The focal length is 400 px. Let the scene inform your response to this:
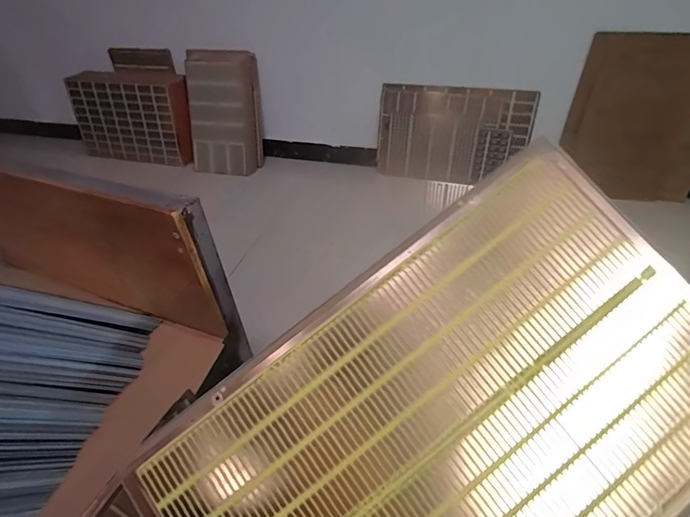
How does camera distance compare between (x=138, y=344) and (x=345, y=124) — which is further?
(x=345, y=124)

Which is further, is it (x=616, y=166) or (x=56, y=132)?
(x=56, y=132)

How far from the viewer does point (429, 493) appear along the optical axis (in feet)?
0.881

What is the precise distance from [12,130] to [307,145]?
1.616m

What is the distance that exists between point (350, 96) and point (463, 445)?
1743 millimetres

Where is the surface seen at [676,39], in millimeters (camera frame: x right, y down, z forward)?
(1084, -719, 1319)

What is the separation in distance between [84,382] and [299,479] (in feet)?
1.575

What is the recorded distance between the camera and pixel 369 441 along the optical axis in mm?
276

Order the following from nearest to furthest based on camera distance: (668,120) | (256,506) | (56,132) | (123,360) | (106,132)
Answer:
(256,506), (123,360), (668,120), (106,132), (56,132)

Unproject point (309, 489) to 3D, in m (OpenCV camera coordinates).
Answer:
(-0.024, 0.158, 0.271)

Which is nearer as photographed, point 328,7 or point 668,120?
point 668,120

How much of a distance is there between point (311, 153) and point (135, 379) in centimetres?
144.0

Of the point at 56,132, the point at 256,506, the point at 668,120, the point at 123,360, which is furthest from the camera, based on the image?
the point at 56,132

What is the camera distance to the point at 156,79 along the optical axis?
1.709 metres

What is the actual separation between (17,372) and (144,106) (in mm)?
1554

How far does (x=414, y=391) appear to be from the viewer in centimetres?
28.0

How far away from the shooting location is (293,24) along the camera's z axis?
165.2cm

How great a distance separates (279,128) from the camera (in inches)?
73.84

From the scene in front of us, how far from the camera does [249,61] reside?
1.685 meters

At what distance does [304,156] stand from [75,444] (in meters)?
1.548

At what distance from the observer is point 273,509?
272mm

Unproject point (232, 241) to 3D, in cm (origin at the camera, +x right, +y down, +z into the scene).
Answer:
(-41.7, -6.4, 146.5)

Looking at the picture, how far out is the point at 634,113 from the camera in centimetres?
144.6
